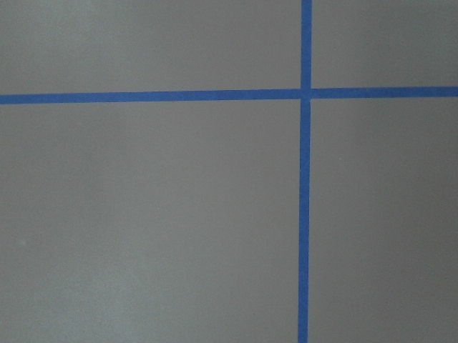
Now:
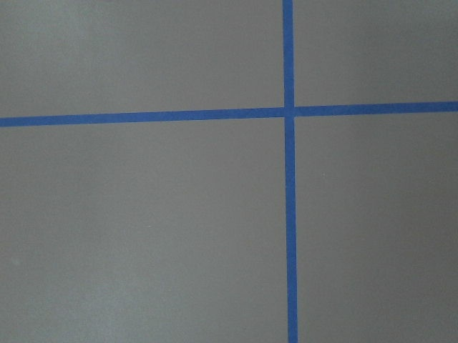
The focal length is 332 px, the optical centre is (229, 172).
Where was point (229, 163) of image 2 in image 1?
[242, 145]
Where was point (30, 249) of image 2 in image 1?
[36, 230]
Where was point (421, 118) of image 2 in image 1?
[441, 103]
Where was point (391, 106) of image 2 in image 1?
[410, 89]
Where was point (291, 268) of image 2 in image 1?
[303, 253]
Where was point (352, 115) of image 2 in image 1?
[370, 98]
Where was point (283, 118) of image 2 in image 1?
[299, 100]
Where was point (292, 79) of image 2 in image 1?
[309, 60]
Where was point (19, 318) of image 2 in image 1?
[24, 299]
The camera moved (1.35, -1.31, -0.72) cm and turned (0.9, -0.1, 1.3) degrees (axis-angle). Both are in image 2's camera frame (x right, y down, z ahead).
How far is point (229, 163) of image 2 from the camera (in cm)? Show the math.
Same point in image 1: (242, 145)
Lens distortion: small
Corrected for the turn = (242, 145) rotated by (-0.9, 0.1, -1.3) degrees = (242, 150)
Parallax in x = 242 - 229 = 13 px
Pixels from centre = 242 - 229 = 13 px
Depth = (focal length * move right - pixels from centre * move ahead) / parallax = (332 * 1.35 - 13 * (-0.72)) / 13 = (448.2 - (-9.36)) / 13 = 457.56 / 13 = 35.2 cm
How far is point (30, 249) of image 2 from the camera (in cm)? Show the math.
Same point in image 1: (36, 230)
Lens distortion: small
Corrected for the turn = (36, 230) rotated by (-0.9, 0.1, -1.3) degrees = (38, 240)
Parallax in y = 240 - 249 = -9 px, too small to triangulate
Depth by eye ~ 37.5 cm
